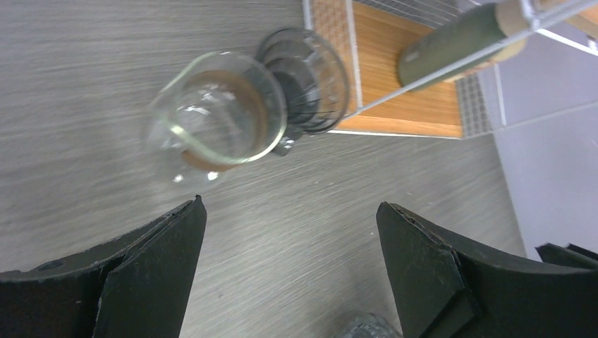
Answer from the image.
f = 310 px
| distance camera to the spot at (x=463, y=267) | 75 millimeters. |
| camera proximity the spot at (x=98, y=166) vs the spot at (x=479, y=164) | The spot at (x=98, y=166). |
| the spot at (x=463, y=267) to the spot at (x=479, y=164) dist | 568 millimeters. |
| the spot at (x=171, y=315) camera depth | 107 millimeters. |
